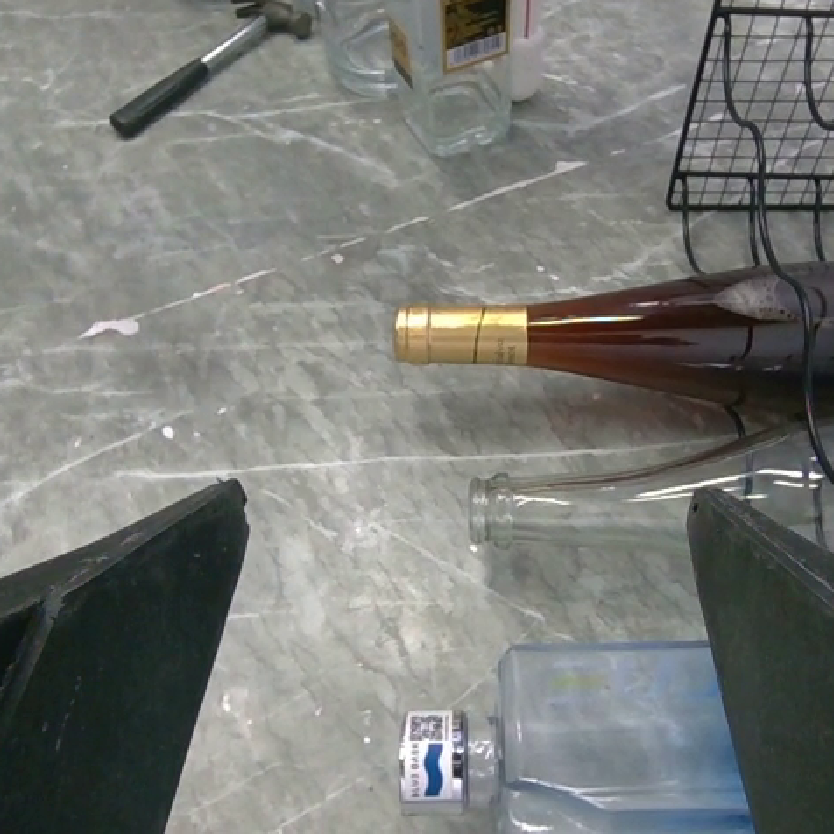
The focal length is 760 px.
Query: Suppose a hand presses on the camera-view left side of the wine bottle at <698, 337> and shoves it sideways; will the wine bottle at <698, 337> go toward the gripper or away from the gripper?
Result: away from the gripper
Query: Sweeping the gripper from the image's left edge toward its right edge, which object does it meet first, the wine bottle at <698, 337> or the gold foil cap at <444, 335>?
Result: the gold foil cap
